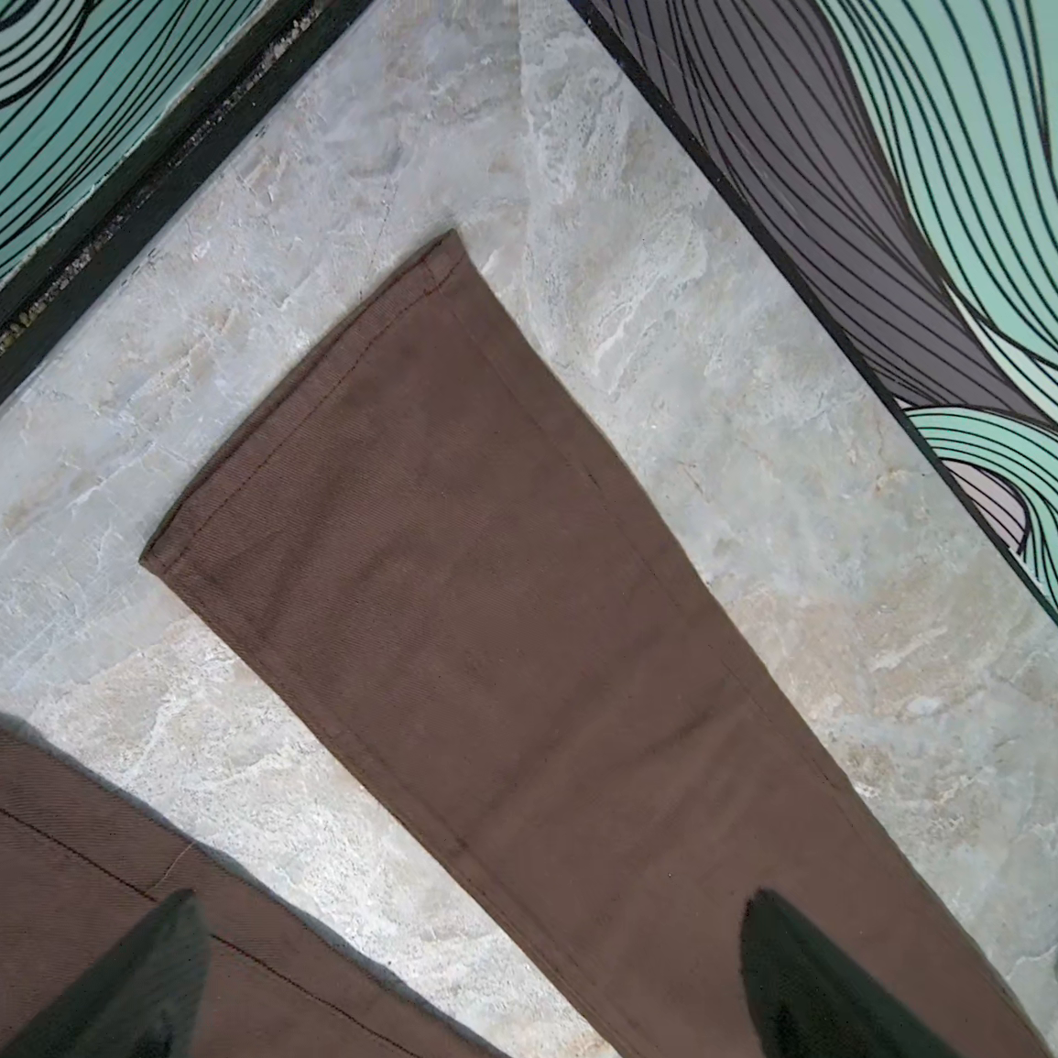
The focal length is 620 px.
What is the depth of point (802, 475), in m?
0.41
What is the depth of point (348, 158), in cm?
31.2
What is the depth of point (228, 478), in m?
0.29
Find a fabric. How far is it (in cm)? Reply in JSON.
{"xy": [421, 547], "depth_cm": 32.9}
